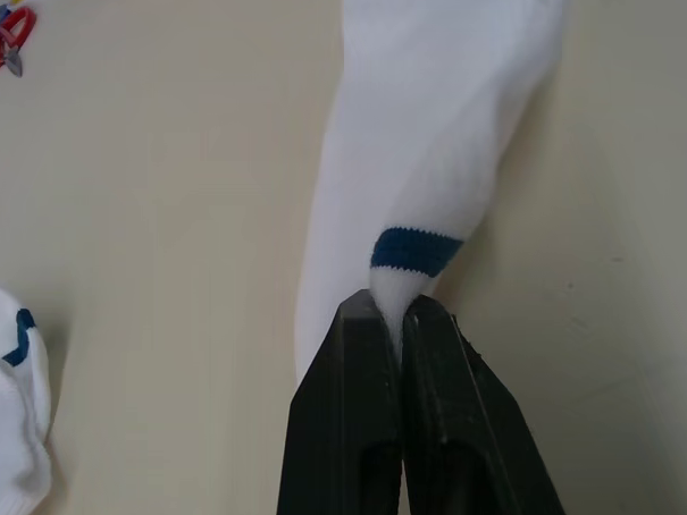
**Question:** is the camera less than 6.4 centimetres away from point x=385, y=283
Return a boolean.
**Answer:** false

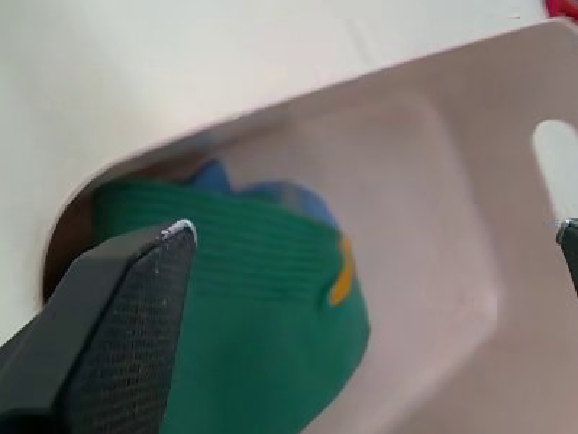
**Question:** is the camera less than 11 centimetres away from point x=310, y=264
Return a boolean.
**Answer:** false

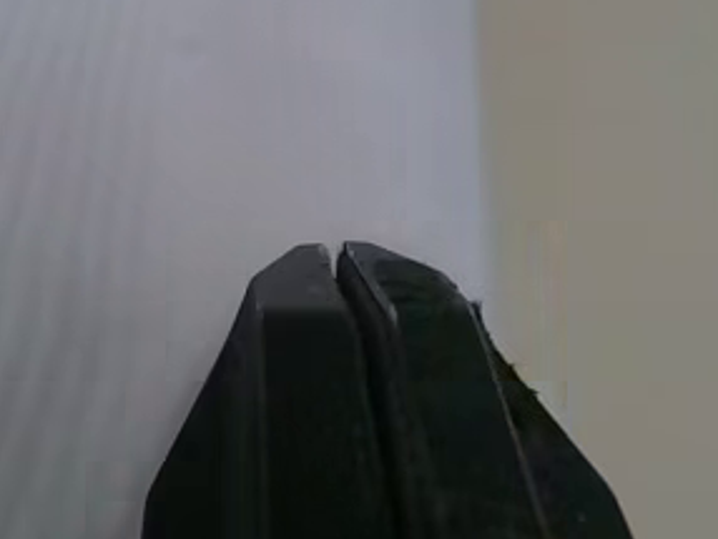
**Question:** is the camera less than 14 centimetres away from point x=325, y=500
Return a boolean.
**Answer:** true

